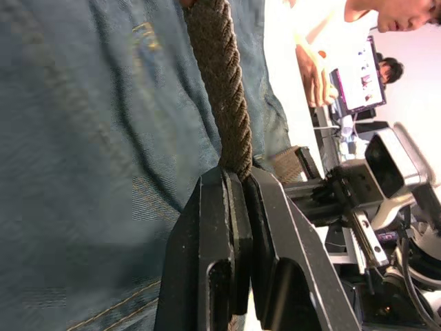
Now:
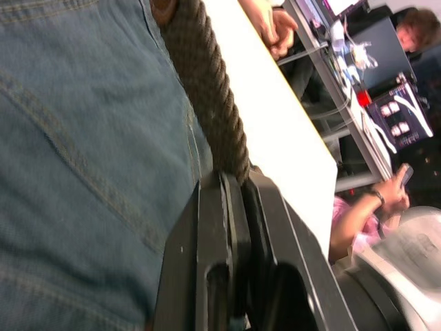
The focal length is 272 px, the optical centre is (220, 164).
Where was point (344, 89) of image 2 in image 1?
hidden
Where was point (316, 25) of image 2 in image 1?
[332, 111]
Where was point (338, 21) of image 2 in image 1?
[349, 115]
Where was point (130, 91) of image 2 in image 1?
[241, 54]
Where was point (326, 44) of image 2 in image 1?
[337, 126]
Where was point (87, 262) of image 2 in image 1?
[202, 128]
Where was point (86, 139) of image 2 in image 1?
hidden
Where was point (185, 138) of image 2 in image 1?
[260, 105]
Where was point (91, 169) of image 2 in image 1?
hidden
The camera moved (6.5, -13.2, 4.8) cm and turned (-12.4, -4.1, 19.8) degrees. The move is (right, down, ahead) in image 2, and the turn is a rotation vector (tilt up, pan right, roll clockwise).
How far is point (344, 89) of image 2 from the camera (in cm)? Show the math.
In image 1: hidden, so can't triangulate
Depth by eye: about 106.0 cm
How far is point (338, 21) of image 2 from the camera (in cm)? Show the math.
In image 1: (349, 115)
Lens distortion: small
With the camera's turn undone = (349, 115) rotated by (12.4, 4.1, -19.8) degrees = (347, -2)
Shift in y = -2 - 21 = -23 px
Pixels from centre = -2 - 164 = -166 px
Depth = (focal length * move down - pixels from centre * move ahead) / shift = (272 * (-13.2) - (-166) * 4.8) / (-23) = (-3590.4 - (-796.8)) / (-23) = -2793.6 / (-23) = 121.5 cm
